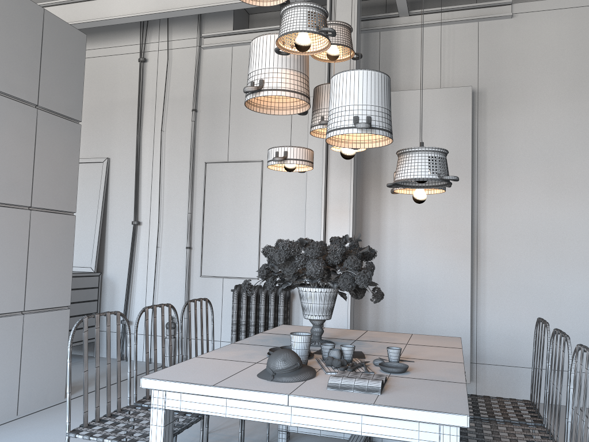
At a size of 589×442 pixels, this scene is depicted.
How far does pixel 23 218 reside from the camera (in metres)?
3.98

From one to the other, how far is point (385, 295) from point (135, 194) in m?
3.21

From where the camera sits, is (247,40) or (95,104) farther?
(95,104)

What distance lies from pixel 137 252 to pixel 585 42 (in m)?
5.27

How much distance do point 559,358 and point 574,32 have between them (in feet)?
12.6

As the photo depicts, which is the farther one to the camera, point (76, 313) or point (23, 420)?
point (76, 313)

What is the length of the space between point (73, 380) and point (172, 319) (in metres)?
1.22

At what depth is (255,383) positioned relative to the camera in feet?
6.50

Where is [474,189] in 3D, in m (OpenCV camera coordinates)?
(1.78, -0.31, 5.06)

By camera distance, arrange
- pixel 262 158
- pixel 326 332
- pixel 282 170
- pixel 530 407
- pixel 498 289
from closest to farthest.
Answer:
pixel 530 407
pixel 326 332
pixel 282 170
pixel 498 289
pixel 262 158

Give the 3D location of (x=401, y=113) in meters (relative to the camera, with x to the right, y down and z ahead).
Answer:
(1.09, -1.09, 5.16)

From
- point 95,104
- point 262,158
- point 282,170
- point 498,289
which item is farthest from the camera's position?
point 95,104

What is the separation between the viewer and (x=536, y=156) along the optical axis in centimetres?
492

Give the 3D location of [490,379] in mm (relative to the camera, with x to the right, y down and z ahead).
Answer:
(1882, 1518, 4887)

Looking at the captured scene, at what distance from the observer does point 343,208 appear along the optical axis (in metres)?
4.80

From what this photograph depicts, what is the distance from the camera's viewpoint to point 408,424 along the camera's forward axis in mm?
1749

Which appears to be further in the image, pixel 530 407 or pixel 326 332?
pixel 326 332

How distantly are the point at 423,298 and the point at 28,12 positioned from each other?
4222 mm

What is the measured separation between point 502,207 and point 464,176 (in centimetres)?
48

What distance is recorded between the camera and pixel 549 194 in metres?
4.86

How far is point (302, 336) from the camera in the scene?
7.56ft

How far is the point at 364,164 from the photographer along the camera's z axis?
5.23m

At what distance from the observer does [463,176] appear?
494 centimetres
